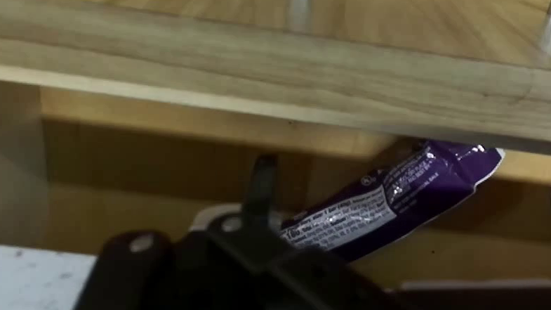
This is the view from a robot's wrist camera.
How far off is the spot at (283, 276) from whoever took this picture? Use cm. The depth is 9.3 cm.
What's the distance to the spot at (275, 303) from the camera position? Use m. 0.097 m from the camera.
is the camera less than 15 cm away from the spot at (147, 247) Yes
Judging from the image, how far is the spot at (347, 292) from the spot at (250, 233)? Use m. Just about 0.033 m.
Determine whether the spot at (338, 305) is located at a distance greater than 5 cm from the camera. Yes
